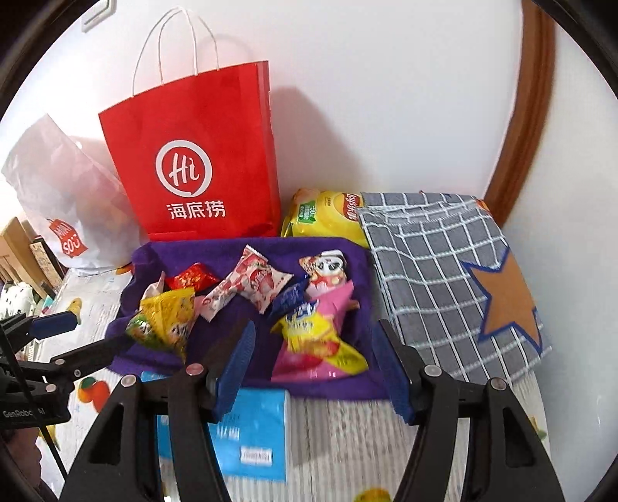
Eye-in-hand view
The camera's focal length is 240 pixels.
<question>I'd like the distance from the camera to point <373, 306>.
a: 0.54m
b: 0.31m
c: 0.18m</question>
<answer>b</answer>
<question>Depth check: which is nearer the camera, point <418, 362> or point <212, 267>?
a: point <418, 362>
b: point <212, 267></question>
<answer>a</answer>
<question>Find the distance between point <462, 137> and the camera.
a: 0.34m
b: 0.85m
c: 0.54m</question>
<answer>a</answer>
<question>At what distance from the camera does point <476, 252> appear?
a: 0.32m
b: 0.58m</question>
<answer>a</answer>
